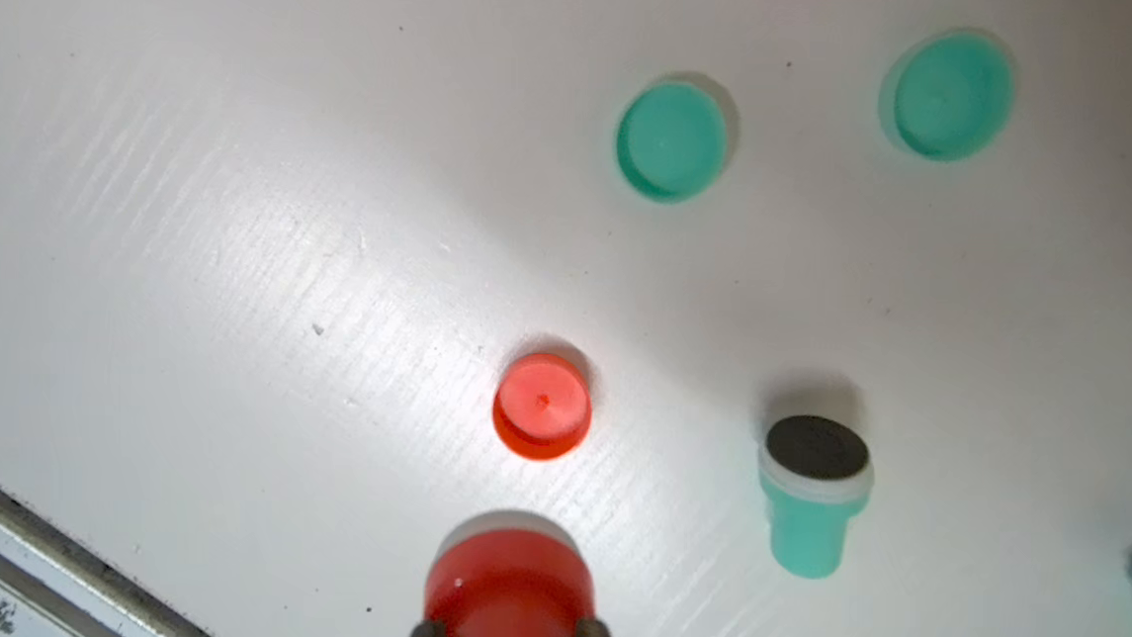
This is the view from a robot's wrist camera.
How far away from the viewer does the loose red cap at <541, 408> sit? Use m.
0.180 metres or so.
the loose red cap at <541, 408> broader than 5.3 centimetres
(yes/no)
No.
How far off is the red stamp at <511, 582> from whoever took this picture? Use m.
Around 0.090 metres.
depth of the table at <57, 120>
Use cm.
Around 17.1 centimetres.
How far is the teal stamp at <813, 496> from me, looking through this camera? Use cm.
I'd estimate 15.7 centimetres.
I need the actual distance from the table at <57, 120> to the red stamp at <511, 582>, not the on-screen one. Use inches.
About 6.4 inches.
